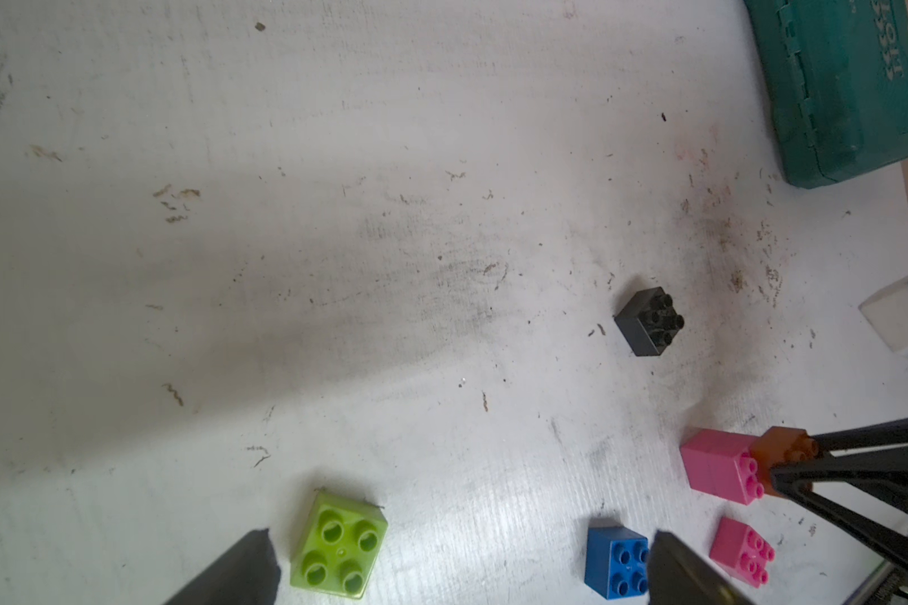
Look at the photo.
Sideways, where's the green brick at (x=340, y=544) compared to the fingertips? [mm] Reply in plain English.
Seen from the wrist camera, the green brick at (x=340, y=544) is offset from the fingertips by 51mm left.
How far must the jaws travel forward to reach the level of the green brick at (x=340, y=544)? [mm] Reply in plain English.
Looking down the gripper's axis, the fingertips are behind the green brick at (x=340, y=544) by 44mm.
